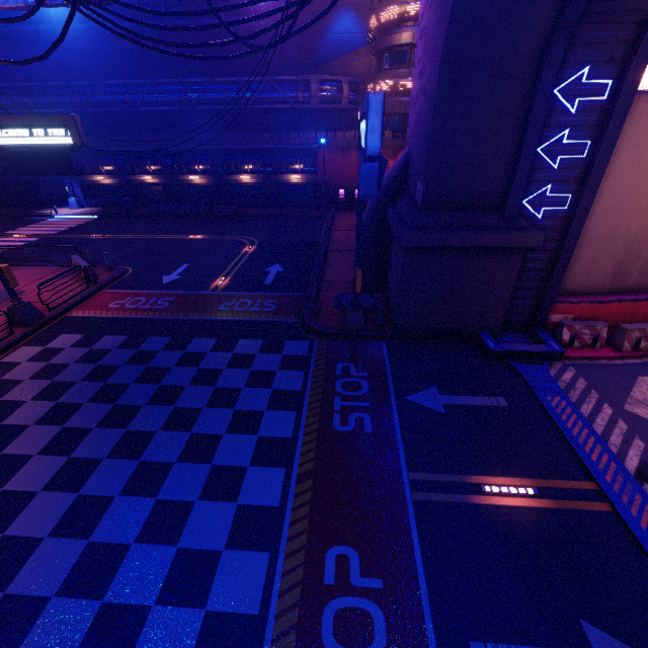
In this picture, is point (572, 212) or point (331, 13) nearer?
point (572, 212)

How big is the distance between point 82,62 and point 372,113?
46.1 metres

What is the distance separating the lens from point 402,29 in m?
26.3

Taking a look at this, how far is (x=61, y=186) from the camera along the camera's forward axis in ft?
112

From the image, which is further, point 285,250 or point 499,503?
point 285,250

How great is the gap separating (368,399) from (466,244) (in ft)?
19.1

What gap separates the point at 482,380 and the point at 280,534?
750 cm

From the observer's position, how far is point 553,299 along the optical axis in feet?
38.0

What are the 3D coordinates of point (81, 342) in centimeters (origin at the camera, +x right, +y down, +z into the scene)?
(-940, 73, 1255)

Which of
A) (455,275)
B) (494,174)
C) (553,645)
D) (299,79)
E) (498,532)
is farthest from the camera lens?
(299,79)

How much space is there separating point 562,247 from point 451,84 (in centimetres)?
620

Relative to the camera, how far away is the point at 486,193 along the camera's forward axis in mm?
10211

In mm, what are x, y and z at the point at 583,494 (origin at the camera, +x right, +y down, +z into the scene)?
(5708, 3750, 7121)

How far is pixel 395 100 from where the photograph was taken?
28875 millimetres

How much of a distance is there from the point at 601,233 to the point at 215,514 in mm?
14576

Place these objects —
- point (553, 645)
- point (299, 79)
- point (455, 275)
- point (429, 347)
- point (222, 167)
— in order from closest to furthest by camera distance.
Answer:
point (553, 645) < point (455, 275) < point (429, 347) < point (299, 79) < point (222, 167)

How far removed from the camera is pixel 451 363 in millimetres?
11125

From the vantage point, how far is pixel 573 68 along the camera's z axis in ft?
27.9

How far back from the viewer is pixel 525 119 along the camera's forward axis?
9.11 metres

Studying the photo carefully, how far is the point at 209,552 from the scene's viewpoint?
624cm

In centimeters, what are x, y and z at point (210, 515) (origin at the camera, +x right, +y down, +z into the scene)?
(-240, 404, 683)

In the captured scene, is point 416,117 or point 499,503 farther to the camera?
point 416,117

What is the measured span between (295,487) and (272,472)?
2.23 ft
